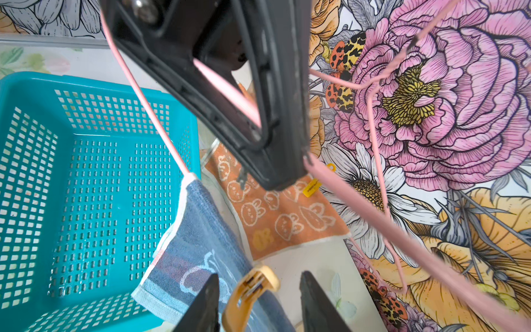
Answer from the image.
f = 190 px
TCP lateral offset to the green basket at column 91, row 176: Left: 317 mm
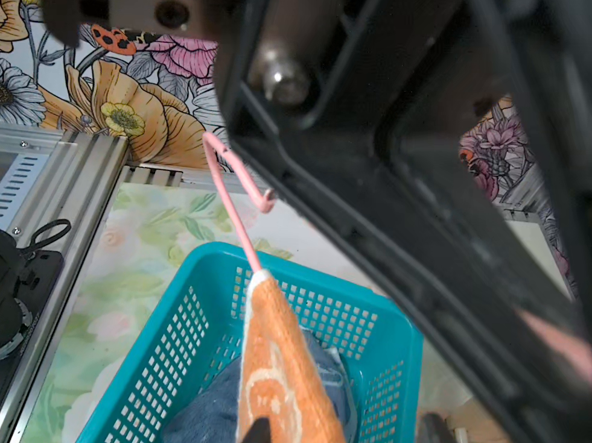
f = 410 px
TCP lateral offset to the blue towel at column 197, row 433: Left: 143 mm
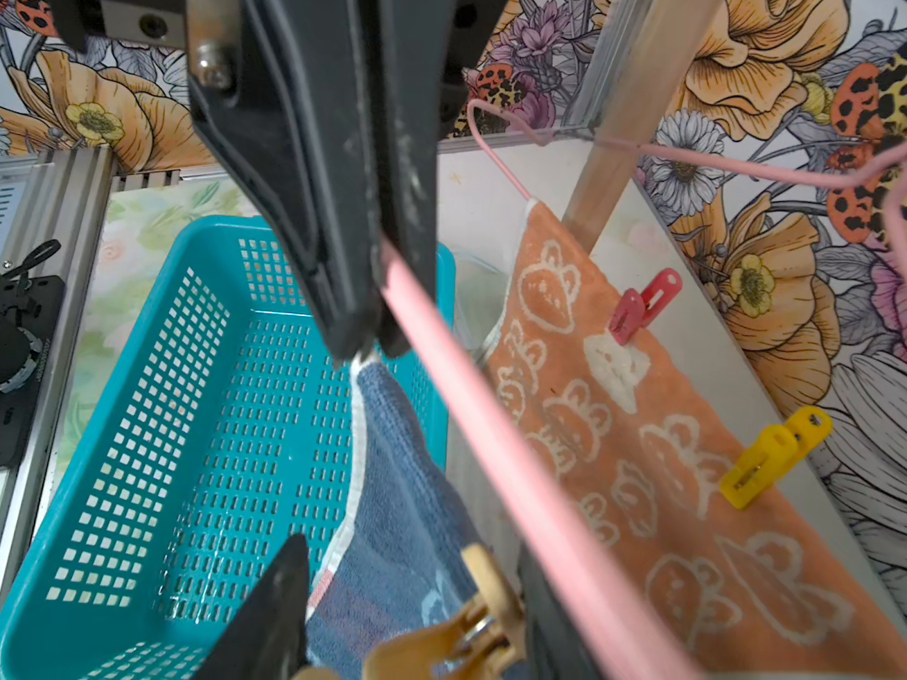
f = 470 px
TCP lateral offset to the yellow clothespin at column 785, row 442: Right: 146 mm
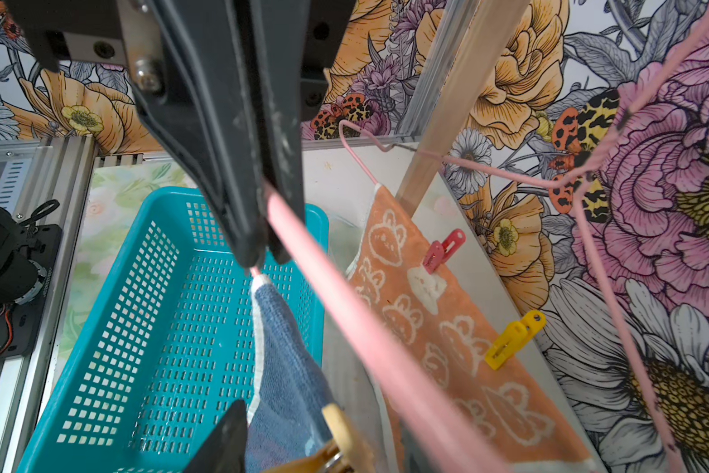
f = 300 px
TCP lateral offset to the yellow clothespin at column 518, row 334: Right: 133 mm
